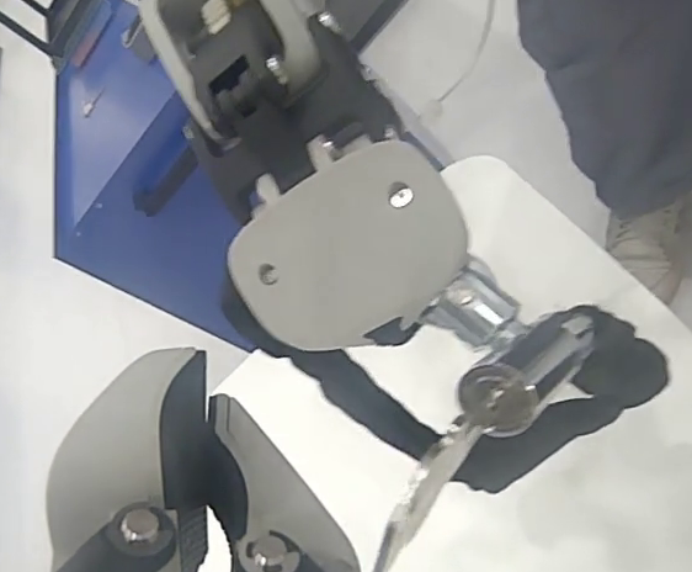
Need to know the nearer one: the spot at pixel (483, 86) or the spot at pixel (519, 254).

the spot at pixel (519, 254)

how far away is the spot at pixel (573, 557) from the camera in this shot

about 38.4 centimeters

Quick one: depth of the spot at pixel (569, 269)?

about 48.4 centimeters

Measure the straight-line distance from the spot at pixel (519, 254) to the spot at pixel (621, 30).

about 35.6 centimeters

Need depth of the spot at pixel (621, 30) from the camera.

about 73.1 centimeters

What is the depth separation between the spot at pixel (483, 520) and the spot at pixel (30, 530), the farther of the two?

about 164.8 centimeters

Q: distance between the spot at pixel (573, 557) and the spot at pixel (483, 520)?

about 6.3 centimeters

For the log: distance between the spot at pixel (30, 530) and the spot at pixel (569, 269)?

about 234.9 centimeters

